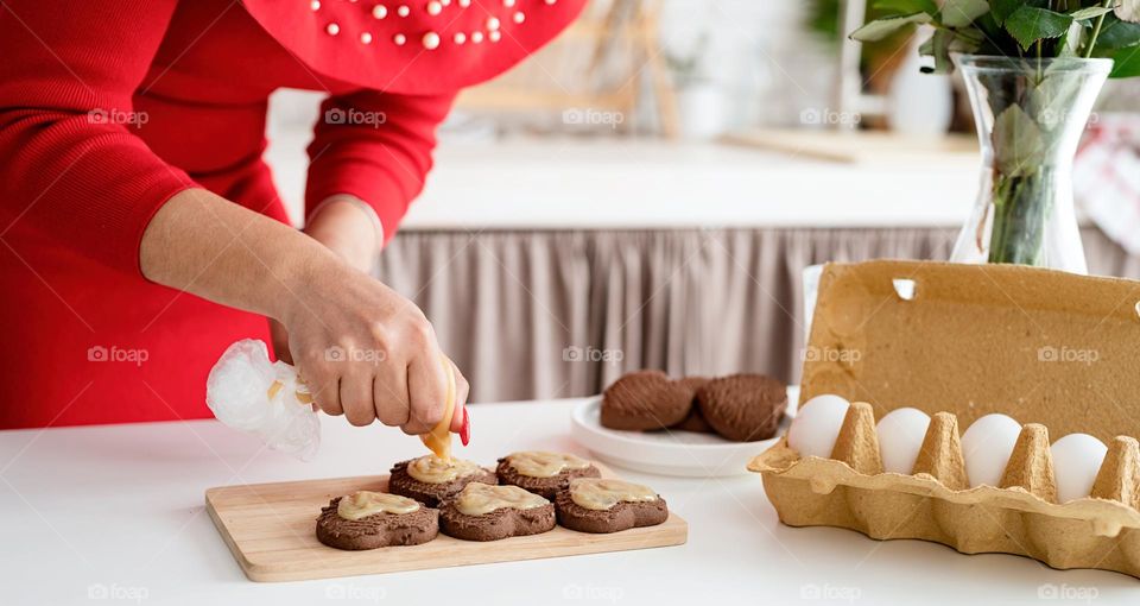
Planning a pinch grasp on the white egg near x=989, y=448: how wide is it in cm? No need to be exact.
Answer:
approx. 4 centimeters
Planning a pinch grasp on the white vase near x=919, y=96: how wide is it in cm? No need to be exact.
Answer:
approx. 12 centimeters
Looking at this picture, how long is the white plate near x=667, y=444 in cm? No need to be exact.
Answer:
approx. 16 centimeters
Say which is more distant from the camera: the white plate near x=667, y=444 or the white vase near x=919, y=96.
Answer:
the white vase
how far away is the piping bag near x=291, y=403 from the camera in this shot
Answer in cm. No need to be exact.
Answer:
approx. 139 centimeters
